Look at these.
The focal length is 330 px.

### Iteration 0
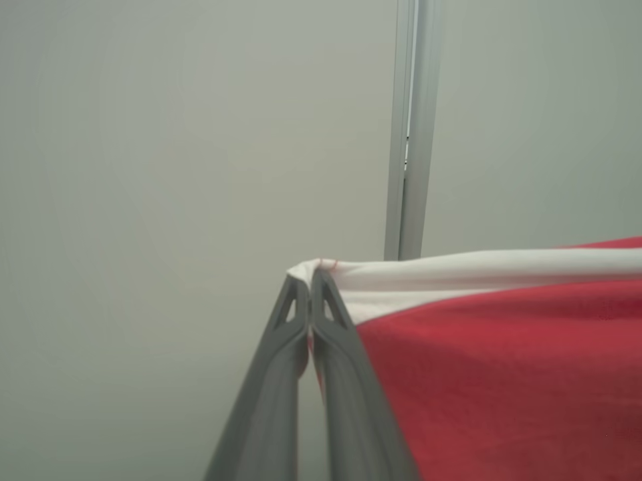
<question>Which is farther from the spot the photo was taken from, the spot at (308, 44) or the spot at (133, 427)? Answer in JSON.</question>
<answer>{"estimate": "spot at (133, 427)"}</answer>
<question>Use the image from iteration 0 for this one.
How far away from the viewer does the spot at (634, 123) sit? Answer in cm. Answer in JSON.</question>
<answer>{"estimate_cm": 64.5}</answer>

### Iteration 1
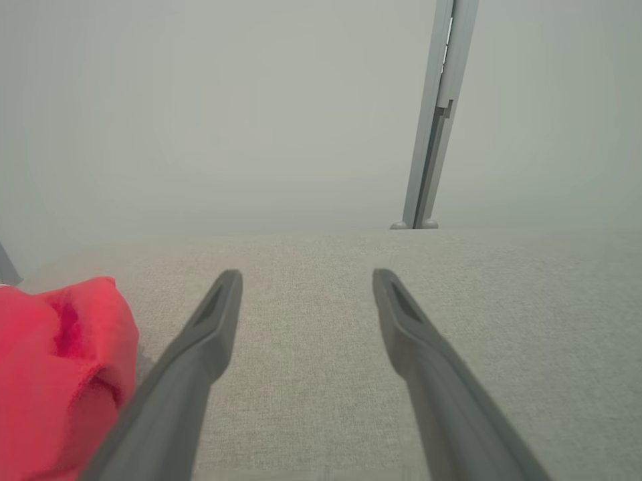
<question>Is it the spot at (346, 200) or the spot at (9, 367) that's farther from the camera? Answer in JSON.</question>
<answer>{"estimate": "spot at (346, 200)"}</answer>
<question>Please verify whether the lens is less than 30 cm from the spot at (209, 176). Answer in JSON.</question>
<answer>{"estimate": false}</answer>
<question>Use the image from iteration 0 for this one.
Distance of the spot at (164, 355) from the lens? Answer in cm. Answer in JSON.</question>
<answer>{"estimate_cm": 53.0}</answer>
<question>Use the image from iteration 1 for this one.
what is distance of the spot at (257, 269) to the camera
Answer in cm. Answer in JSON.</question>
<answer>{"estimate_cm": 36.8}</answer>
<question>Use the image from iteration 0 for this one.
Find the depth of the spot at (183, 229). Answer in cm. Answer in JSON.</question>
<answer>{"estimate_cm": 49.0}</answer>
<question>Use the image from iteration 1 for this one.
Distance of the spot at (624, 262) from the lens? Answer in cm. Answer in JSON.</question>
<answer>{"estimate_cm": 38.9}</answer>
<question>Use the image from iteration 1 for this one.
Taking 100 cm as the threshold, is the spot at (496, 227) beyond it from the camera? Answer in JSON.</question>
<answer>{"estimate": false}</answer>
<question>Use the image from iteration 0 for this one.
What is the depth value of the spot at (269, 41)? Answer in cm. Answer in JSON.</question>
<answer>{"estimate_cm": 45.6}</answer>
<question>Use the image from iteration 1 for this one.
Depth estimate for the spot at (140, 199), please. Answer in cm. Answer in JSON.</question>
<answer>{"estimate_cm": 69.6}</answer>
